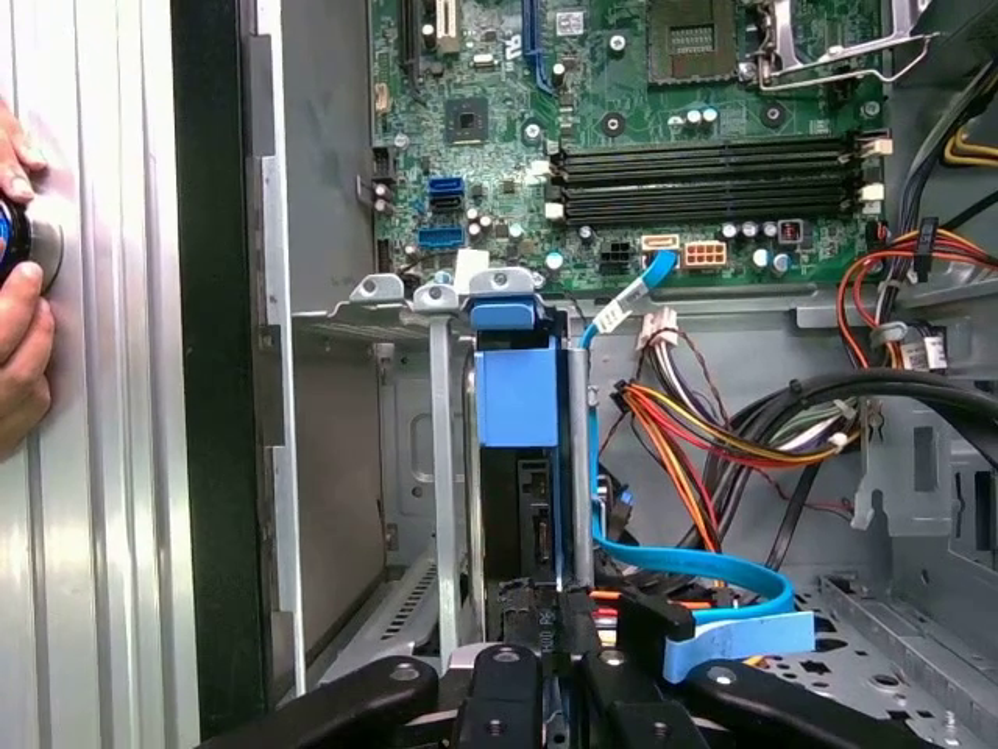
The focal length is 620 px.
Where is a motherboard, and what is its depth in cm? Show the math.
Pixel: (577, 139)
Opposite edges: (375, 147), (881, 147)
Size in the image = 881 - 375 = 506 px
True size ~ 23.6 cm
Distance = focal length * true size / size in the image = 620 * 23.6 / 506 = 28.9 cm
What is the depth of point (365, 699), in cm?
9.8
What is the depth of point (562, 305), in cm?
30.9
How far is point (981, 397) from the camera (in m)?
0.199
